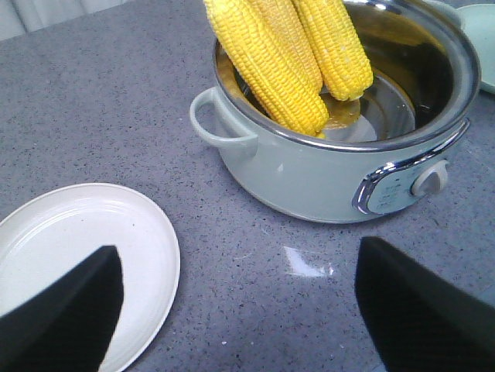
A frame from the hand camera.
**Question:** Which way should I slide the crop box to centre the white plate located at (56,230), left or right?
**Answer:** left

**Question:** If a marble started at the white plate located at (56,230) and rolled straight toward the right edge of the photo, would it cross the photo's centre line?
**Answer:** yes

